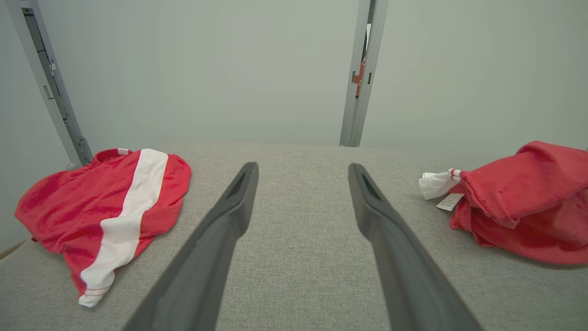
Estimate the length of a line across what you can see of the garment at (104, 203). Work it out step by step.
Physical span ≈ 17.6 cm
Edges: (56, 253), (157, 150)
Span in the image = √((157 − 56)² + (253 − 150)²) = 144 px
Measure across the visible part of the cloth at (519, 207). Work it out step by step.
Physical span ≈ 11.9 cm
Edges: (519, 150), (519, 253)
Span in the image = 253 − 150 = 103 px
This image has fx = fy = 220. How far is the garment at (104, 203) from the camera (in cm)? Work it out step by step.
Depth = focal length × physical span / span in the image = 220 × 17.6 / 144 = 26.9 cm
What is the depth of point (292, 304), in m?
0.203
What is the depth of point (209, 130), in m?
0.804
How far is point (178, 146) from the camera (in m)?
0.490
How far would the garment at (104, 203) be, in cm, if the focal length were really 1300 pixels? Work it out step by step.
Depth = focal length × physical span / span in the image = 1300 × 17.6 / 144 = 158.9 cm
